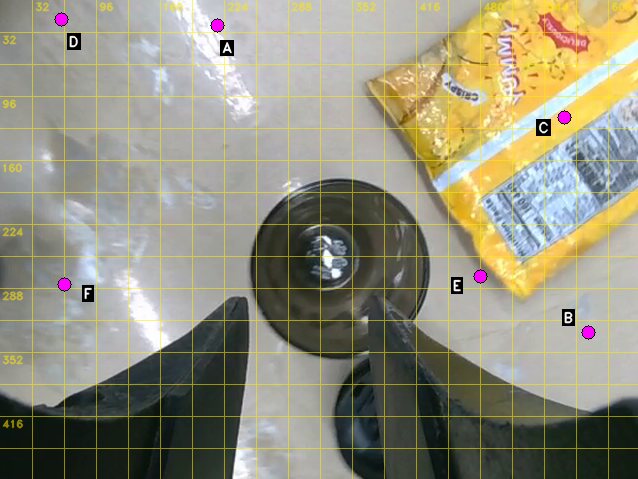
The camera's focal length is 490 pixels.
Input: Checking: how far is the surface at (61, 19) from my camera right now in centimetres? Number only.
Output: 31.8
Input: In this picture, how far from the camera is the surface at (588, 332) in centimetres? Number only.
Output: 34.8
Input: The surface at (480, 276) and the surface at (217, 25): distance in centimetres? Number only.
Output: 24.7
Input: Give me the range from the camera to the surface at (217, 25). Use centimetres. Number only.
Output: 32.5
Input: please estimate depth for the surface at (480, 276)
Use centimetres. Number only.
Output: 34.1
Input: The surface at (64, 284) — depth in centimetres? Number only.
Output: 32.3
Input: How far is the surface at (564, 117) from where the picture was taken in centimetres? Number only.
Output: 31.3
